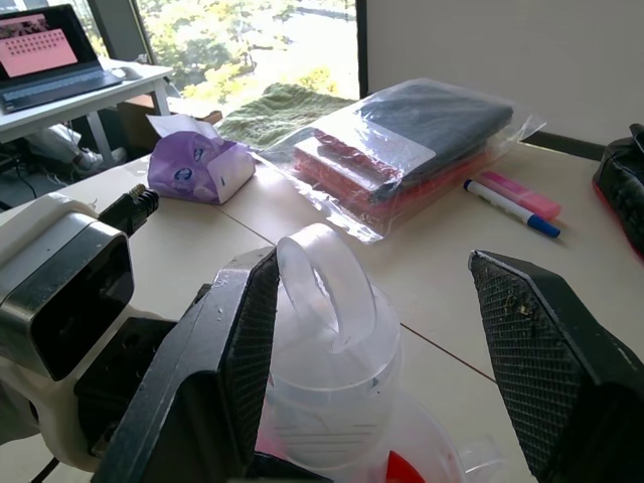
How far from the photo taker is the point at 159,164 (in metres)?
0.54

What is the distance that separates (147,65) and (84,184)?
36.34 inches

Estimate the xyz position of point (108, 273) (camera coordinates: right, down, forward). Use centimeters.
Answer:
(-6.5, 1.0, 12.5)

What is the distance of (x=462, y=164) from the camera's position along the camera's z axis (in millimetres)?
490

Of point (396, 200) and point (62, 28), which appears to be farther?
point (62, 28)

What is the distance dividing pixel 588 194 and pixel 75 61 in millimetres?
1465

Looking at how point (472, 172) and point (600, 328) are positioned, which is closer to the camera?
point (600, 328)

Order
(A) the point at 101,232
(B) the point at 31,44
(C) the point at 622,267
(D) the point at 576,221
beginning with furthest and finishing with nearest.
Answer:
1. (B) the point at 31,44
2. (D) the point at 576,221
3. (C) the point at 622,267
4. (A) the point at 101,232

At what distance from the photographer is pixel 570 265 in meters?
0.37

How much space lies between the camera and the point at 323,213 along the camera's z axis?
0.48 metres

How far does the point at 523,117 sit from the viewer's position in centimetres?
53.3

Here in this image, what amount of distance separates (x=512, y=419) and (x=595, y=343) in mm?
26

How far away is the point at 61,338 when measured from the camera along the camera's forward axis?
114 mm

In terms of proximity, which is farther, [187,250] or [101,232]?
[187,250]

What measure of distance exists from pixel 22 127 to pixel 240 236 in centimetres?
95.1

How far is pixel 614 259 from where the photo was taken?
37.4 cm

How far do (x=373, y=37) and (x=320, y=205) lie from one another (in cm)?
66.2

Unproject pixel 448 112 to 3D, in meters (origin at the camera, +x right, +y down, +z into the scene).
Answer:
(0.175, -0.173, 0.527)

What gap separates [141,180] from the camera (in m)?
0.60

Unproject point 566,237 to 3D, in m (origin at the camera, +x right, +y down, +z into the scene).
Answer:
(0.255, -0.005, 0.404)

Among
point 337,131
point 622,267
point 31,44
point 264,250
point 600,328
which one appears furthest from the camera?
point 31,44

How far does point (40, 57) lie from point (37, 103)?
0.707 feet

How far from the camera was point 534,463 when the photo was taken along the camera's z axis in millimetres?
70
